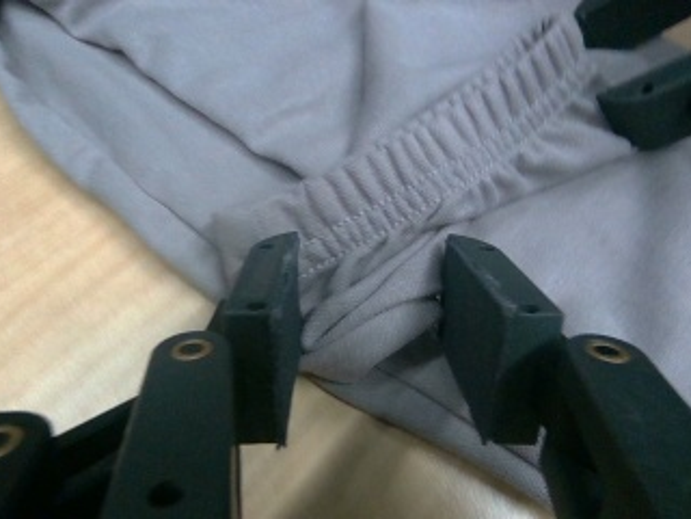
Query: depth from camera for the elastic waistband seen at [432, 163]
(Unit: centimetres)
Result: about 11.2 cm
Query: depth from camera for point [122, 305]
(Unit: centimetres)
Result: about 11.4 cm
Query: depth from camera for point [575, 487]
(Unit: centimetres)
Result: about 6.2 cm
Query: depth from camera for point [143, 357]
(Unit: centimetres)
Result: about 10.9 cm
